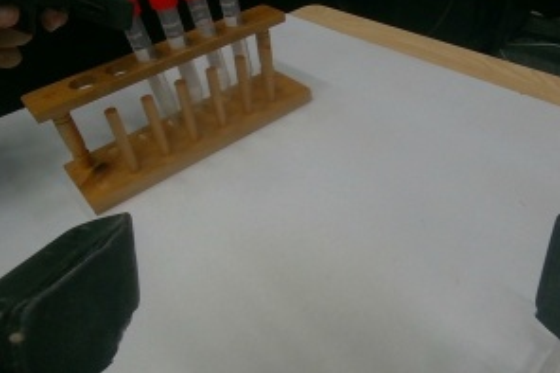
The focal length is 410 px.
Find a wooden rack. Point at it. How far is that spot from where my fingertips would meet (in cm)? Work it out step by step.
Where the fingertips would meet: pixel (327, 230), depth: about 11.2 cm
Wooden rack: pixel (112, 173), depth: about 35.2 cm
Forward = object depth - fingertip depth = 35.2 - 11.2 = 24.0 cm
Right of the fingertips: about -16.5 cm
Down from the fingertips: about -3.5 cm
Straight-line distance = sqrt(forward^2 + right^2 + down^2) = sqrt(24.0^2 + (-16.5)^2 + (-3.5)^2) = 29.3 cm
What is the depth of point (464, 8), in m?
1.453
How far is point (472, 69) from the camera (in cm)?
49.8
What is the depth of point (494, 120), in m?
0.390
